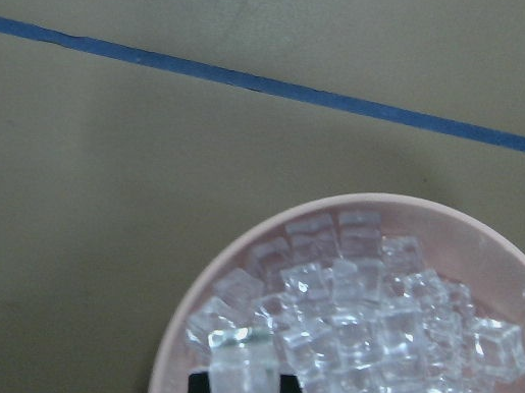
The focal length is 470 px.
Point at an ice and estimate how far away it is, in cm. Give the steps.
Pixel: (244, 368)
Opposite edges: (211, 360), (276, 360)
Apparent span = 276 − 211 = 65 px
True span ≈ 2.1 cm
Distance from the camera = focal length × true span / apparent span = 470 × 2.1 / 65 = 15.2 cm
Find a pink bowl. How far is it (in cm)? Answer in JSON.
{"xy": [465, 250], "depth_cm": 23.6}
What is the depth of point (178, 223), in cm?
30.1
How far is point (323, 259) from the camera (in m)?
0.246
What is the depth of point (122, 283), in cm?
29.7
